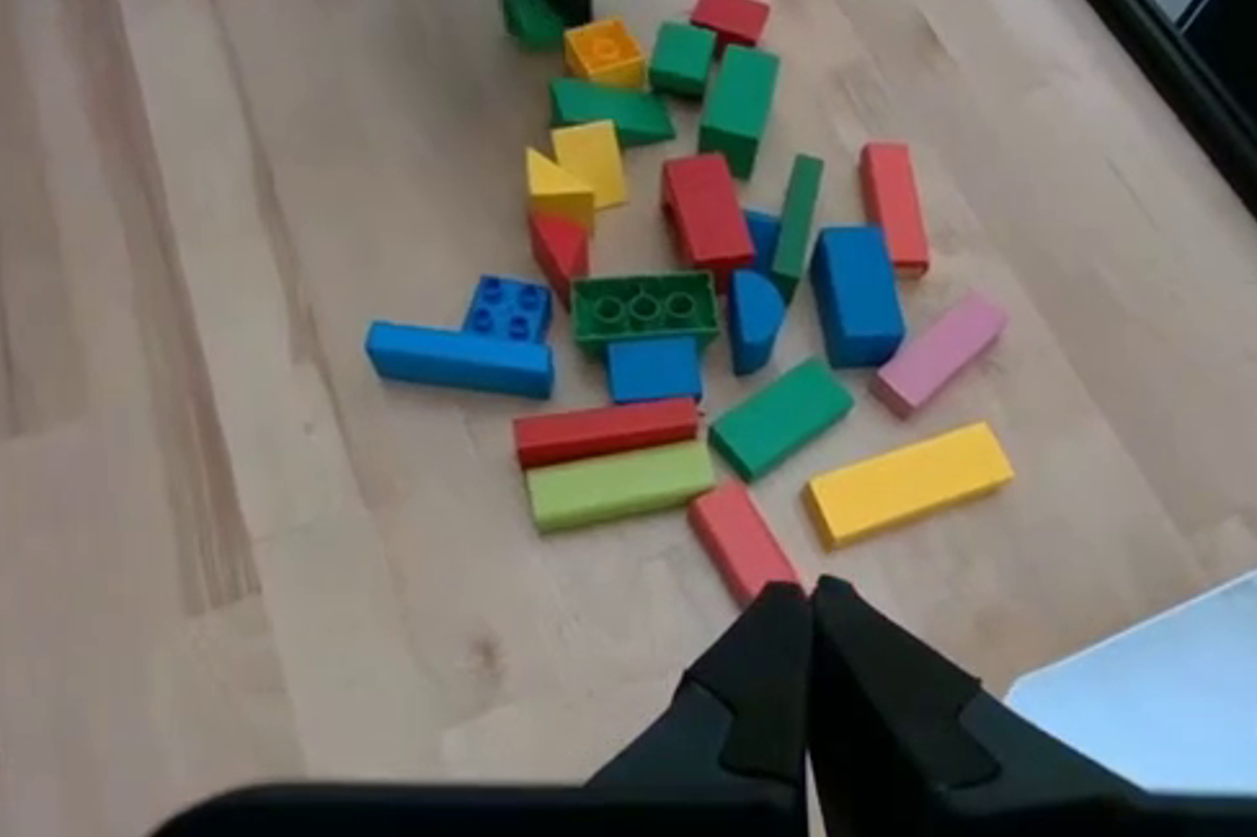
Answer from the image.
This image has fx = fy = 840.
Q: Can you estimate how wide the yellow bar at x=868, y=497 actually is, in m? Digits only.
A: 0.030
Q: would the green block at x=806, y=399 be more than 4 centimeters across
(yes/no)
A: No.
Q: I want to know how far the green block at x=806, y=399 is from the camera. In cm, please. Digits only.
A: 37.2
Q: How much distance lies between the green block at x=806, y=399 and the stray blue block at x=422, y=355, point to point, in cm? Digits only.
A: 16.5
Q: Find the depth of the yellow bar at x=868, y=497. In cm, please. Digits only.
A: 35.6
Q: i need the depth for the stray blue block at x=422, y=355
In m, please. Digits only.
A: 0.347
